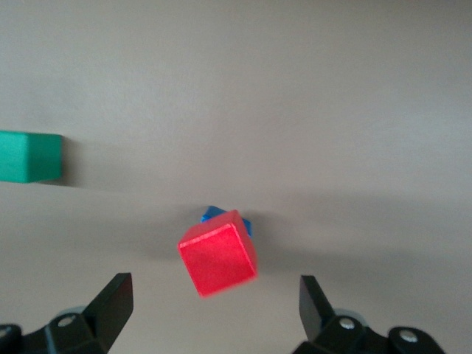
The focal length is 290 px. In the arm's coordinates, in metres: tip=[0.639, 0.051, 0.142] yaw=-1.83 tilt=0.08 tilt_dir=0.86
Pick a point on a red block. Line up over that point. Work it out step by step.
Red block: at (218, 260)
Going straight down, the gripper lands at: (227, 252)
Error right in the picture ≈ -0.007 m
Error up in the picture ≈ -0.006 m
Picture right, in the arm's axes = (cos(yaw), sin(yaw)) = (cos(-1.83), sin(-1.83)) = (-0.256, -0.967)
Picture up, in the arm's axes = (-sin(yaw), cos(yaw)) = (0.967, -0.256)
Move = error right × picture right + error up × picture up = -0.007 × (-0.256, -0.967) + (-0.006) × (0.967, -0.256) = (-0.004, 0.008) m
Goal = tip + move = (0.639, 0.051) + (-0.004, 0.008) = (0.635, 0.059) m
Distance to move = √((-0.004)² + 0.008²) = 0.009 m
Lined up before moving (within 0.02 m)? 0.009 < 0.02, so yes
